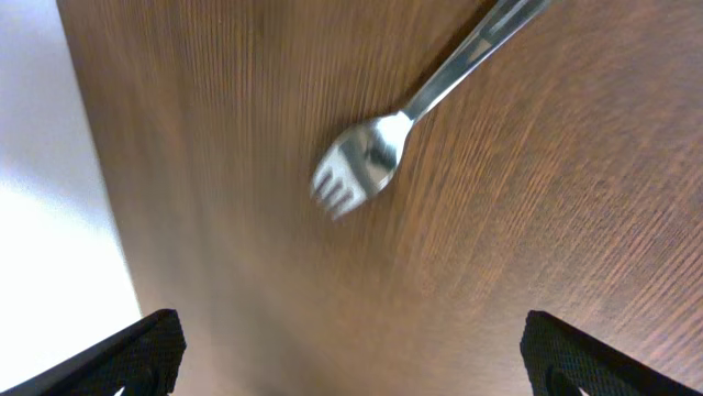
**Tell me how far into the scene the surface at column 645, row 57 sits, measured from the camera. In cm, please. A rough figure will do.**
11 centimeters

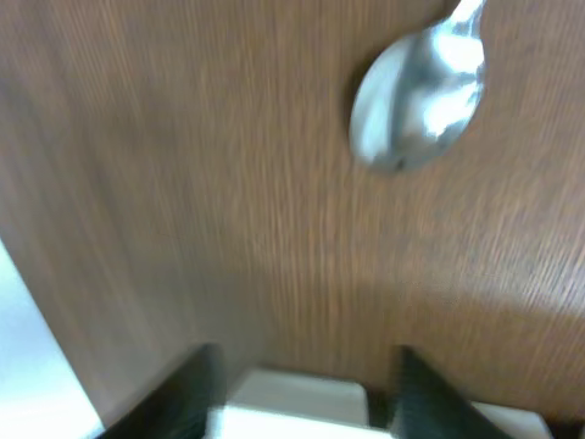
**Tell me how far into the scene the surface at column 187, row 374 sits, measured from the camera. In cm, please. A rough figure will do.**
8 centimeters

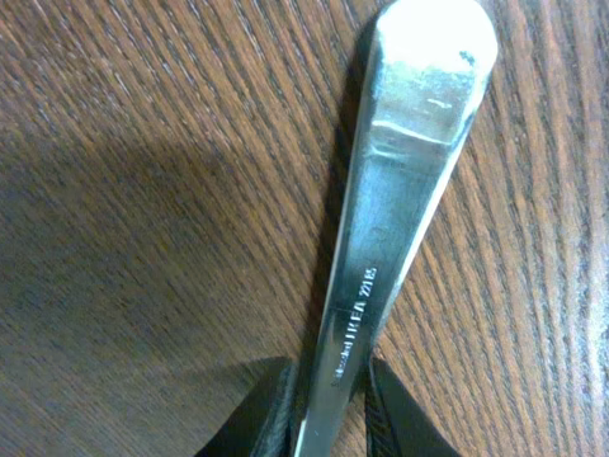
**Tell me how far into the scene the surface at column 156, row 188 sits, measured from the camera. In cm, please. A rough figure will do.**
8 centimeters

